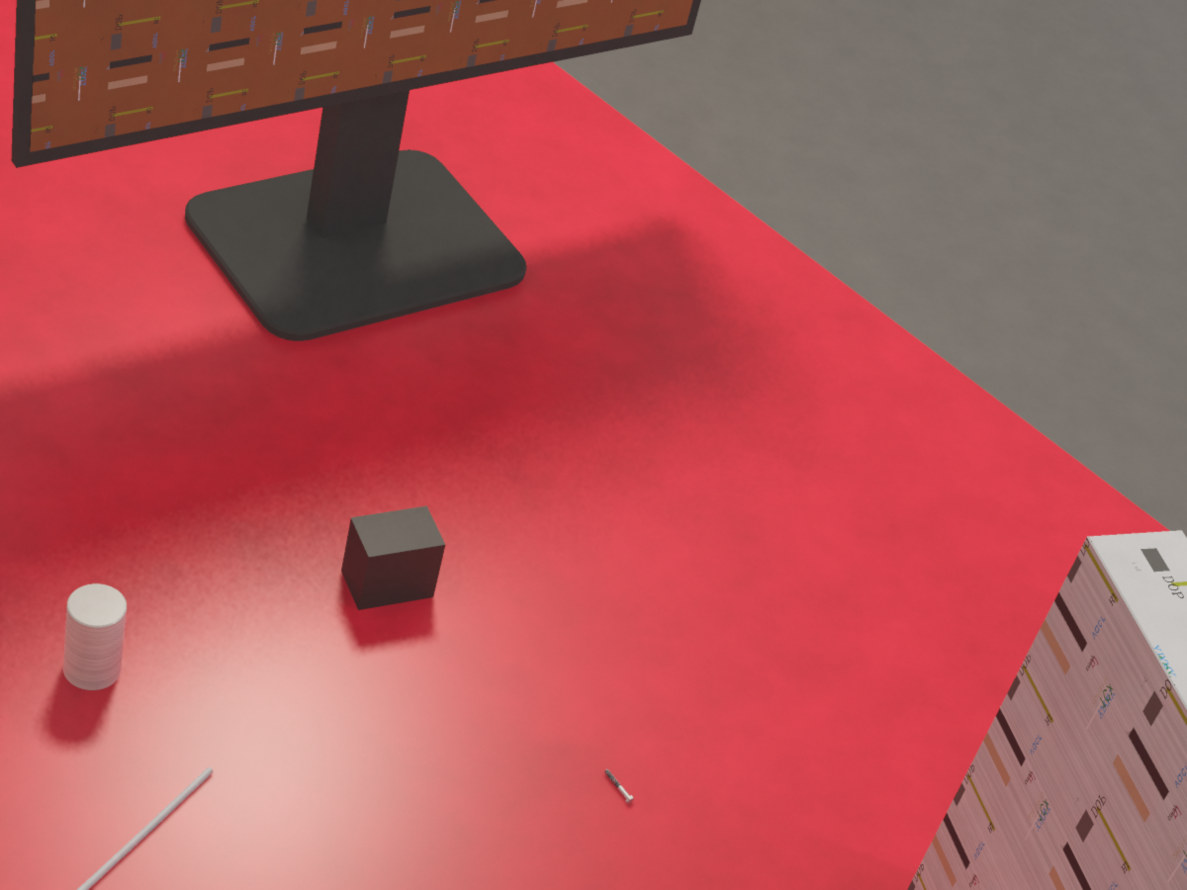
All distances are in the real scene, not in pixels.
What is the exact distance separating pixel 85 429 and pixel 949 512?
1.980 ft

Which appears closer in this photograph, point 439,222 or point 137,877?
point 137,877

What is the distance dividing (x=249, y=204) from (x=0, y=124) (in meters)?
0.205

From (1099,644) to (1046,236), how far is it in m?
2.315

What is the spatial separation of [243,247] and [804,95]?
1995 millimetres

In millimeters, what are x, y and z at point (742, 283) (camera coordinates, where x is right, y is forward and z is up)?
(116, 1720, 126)

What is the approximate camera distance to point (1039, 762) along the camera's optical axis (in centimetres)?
114.9

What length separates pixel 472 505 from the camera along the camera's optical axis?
4.858 feet

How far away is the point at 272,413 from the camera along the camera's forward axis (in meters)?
1.506

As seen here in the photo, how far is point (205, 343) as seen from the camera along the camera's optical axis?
1.543 meters

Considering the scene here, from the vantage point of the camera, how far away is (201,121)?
1.481 meters

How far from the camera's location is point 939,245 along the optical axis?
325.2 centimetres

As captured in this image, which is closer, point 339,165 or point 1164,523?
point 339,165

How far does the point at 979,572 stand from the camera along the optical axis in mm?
1536

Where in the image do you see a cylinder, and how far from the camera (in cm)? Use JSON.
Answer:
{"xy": [94, 636], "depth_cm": 127.0}

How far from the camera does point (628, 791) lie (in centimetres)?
133.1

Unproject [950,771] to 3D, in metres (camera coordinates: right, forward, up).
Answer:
(0.225, 1.395, -0.207)

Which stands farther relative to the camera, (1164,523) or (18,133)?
(1164,523)
